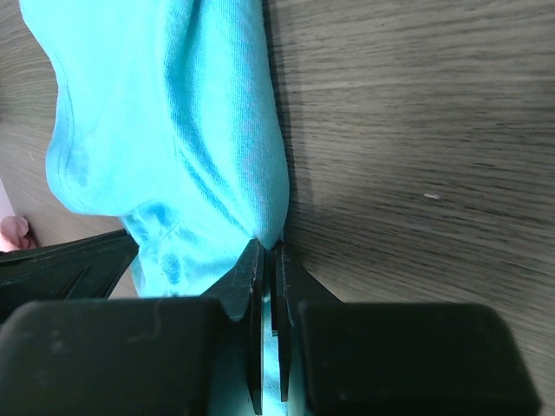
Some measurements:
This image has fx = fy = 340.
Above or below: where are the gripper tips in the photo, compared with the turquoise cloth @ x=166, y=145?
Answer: below
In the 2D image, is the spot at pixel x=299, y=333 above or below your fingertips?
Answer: below
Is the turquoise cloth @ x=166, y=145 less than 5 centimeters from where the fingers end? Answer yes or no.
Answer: no
